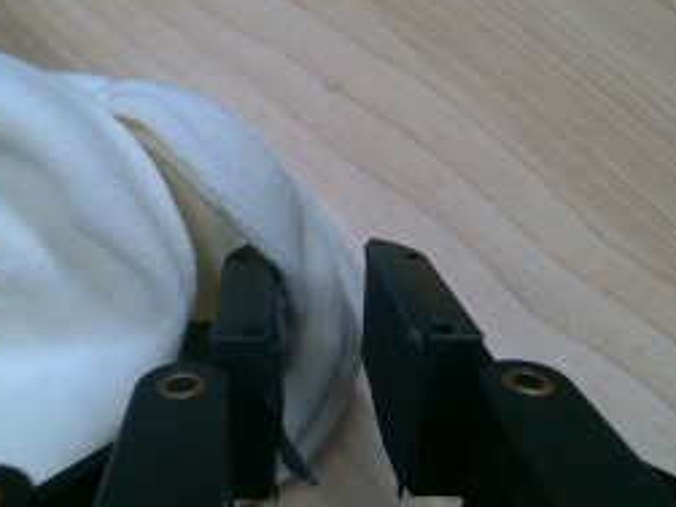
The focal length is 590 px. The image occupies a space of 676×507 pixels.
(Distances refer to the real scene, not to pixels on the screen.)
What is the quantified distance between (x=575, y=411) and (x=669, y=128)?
12.3 cm

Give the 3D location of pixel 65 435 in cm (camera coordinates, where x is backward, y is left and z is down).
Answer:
(-7.4, 3.6, 2.4)

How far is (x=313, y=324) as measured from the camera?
0.297 feet

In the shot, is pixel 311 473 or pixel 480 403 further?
pixel 311 473

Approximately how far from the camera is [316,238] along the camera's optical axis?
0.095 meters

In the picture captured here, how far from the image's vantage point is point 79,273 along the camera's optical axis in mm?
74

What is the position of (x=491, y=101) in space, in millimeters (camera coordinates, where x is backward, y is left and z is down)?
(-154, -39, -39)

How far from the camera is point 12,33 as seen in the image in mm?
136

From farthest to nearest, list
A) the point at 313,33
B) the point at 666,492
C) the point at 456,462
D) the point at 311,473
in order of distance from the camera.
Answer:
the point at 313,33
the point at 311,473
the point at 456,462
the point at 666,492

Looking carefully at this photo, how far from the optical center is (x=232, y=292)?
0.250 ft

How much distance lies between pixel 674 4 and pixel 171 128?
0.166 meters

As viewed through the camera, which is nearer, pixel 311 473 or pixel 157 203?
pixel 157 203

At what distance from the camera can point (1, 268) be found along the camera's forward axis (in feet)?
0.238

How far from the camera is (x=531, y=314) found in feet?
0.435

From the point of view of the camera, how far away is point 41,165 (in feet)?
0.229

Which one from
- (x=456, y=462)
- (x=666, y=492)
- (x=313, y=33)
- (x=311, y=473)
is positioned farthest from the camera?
(x=313, y=33)

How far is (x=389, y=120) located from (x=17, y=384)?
0.339 feet

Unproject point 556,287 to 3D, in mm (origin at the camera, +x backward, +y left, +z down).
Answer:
(-136, -48, 7)

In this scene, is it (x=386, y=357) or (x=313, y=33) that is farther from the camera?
(x=313, y=33)

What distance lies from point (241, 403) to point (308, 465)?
4.8 centimetres

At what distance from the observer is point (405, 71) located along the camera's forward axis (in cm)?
15.3

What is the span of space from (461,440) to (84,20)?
0.133 m

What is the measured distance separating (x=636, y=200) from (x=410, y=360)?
102 millimetres
